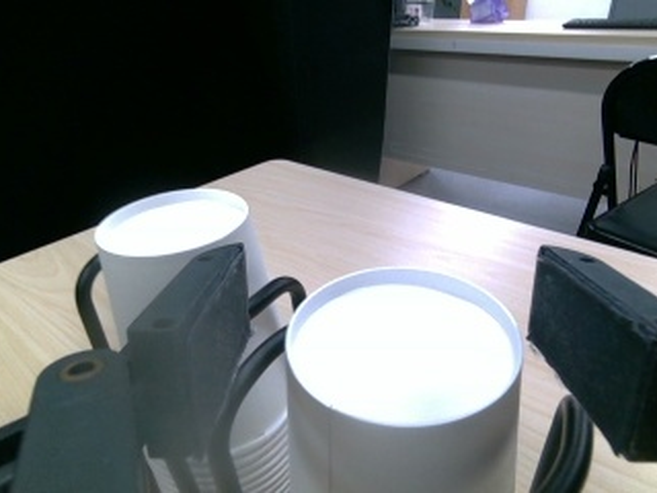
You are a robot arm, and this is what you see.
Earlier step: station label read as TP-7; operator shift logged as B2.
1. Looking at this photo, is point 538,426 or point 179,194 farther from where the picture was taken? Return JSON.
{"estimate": "point 538,426"}
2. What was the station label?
The station label was TP-7.
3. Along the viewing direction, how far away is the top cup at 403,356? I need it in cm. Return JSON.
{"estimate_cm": 10.5}
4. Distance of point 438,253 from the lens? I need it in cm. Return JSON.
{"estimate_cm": 41.6}
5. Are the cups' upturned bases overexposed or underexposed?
Overexposed
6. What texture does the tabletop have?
The tabletop has a light wood-grain look.
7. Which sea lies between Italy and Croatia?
The Adriatic Sea
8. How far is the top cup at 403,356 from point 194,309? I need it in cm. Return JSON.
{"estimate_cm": 5.2}
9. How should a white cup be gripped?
Gently, without crushing its sides.
